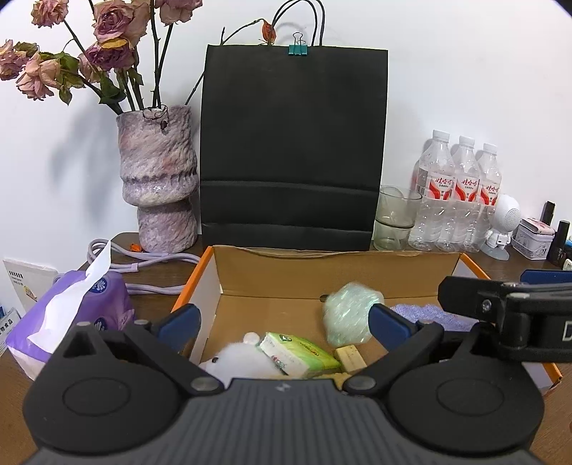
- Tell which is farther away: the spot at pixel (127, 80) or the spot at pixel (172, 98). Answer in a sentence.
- It would be the spot at pixel (172, 98).
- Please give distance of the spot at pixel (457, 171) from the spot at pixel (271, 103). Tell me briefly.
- About 13.8 inches apart.
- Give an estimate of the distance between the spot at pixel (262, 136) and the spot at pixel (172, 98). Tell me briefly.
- Just about 8.9 inches.
